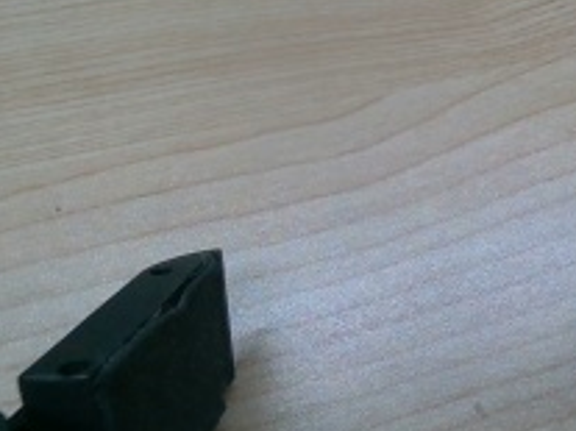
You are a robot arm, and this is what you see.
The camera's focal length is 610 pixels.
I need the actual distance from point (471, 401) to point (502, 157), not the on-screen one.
Looks like 5 centimetres.
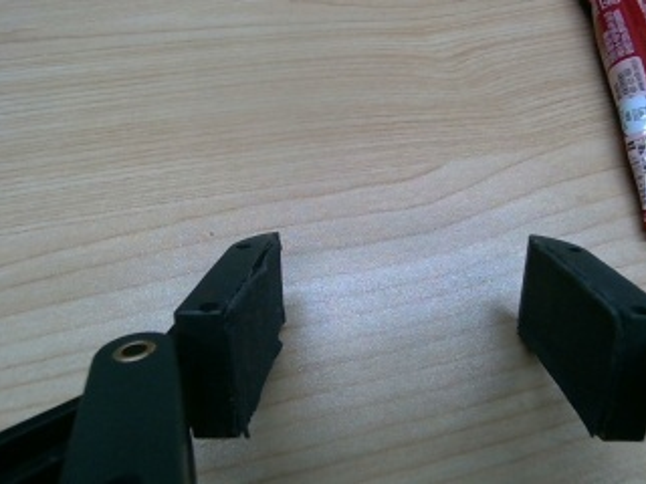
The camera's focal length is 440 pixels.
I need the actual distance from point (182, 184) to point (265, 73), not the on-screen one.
Looks like 5 centimetres.
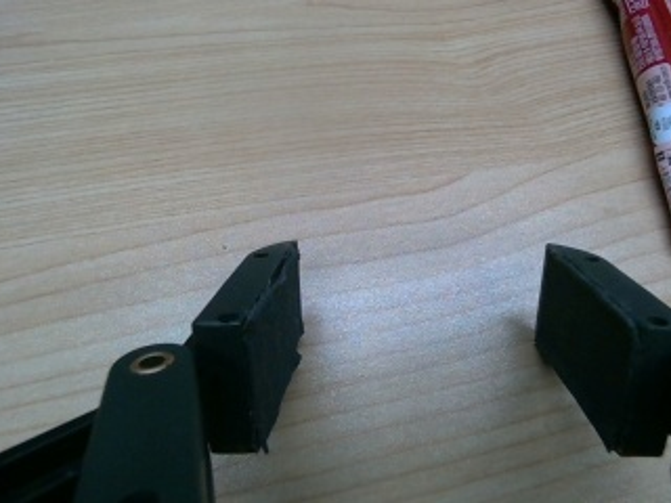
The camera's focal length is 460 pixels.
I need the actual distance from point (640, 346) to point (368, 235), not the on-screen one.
Looks like 7 centimetres.
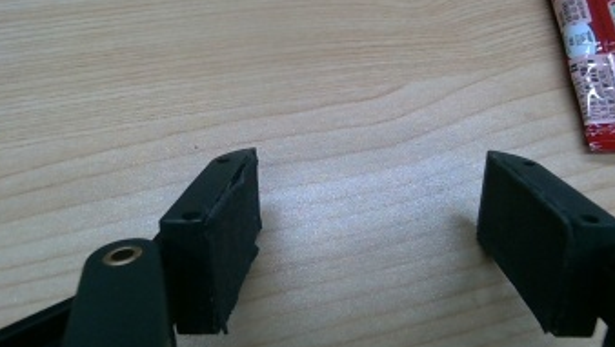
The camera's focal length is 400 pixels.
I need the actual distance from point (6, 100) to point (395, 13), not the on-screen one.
Looks like 14 centimetres.
